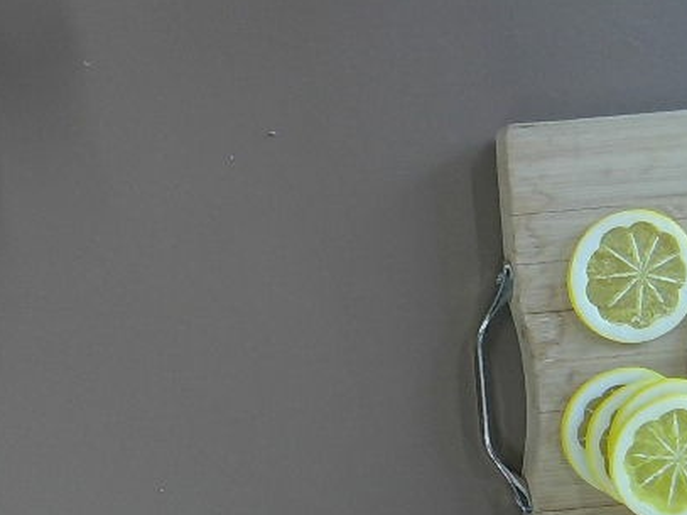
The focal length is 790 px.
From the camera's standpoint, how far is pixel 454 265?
0.372m

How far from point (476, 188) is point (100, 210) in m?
0.175

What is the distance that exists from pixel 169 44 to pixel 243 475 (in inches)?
7.96

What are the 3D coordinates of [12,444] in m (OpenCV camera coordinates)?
(-0.153, 0.086, 0.348)

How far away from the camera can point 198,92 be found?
36.2 cm

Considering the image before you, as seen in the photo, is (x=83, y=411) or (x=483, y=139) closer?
(x=83, y=411)

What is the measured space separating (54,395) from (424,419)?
0.172 m

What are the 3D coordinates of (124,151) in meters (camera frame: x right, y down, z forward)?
(-0.101, -0.049, 0.358)

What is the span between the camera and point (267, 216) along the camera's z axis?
364 millimetres

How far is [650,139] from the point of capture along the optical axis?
0.365 meters

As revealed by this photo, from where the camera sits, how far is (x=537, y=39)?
379mm

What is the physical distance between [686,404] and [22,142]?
12.39 inches

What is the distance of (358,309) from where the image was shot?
36.7cm

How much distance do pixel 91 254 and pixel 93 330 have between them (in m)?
0.035

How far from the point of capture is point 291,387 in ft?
1.188

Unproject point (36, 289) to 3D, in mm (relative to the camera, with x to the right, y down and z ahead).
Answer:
(-142, 15, 352)

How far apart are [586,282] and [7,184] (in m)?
0.265

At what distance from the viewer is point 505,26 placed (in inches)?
14.86

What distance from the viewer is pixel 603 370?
1.176ft
